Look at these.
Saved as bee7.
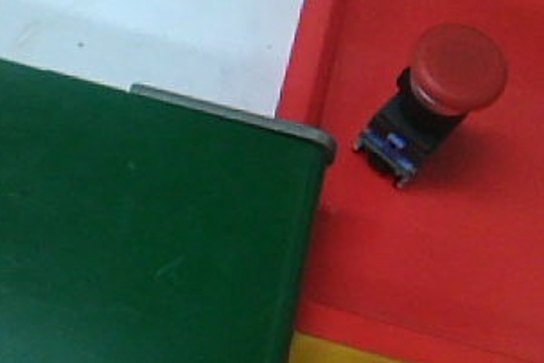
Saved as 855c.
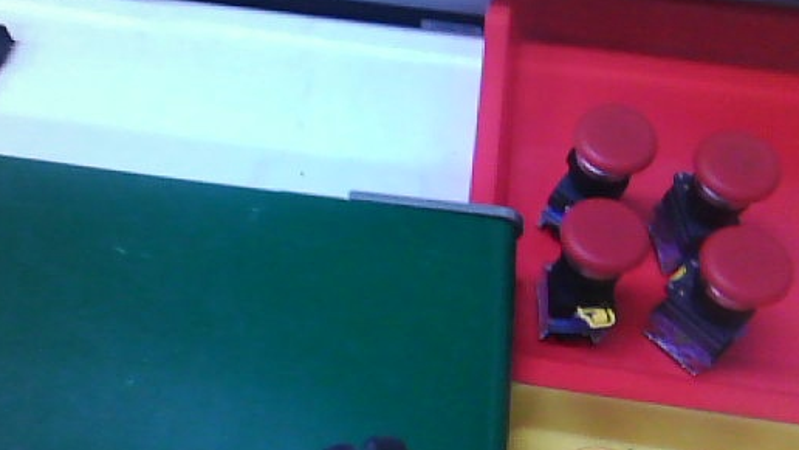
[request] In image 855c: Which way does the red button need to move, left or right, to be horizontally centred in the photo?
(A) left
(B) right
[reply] (A)
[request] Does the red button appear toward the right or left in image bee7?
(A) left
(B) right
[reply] (B)
